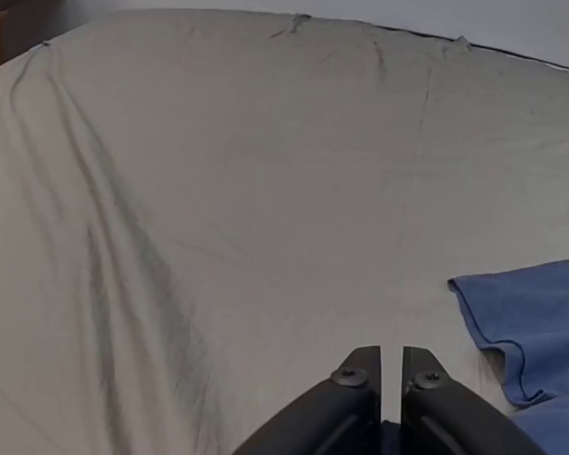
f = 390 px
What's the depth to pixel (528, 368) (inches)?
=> 8.9 inches
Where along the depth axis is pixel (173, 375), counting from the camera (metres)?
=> 0.254 metres
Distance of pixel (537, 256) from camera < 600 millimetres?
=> yes
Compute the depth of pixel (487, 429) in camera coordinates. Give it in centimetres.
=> 6.5 centimetres
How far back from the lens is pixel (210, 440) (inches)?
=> 8.7 inches
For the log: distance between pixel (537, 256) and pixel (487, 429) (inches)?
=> 13.1 inches
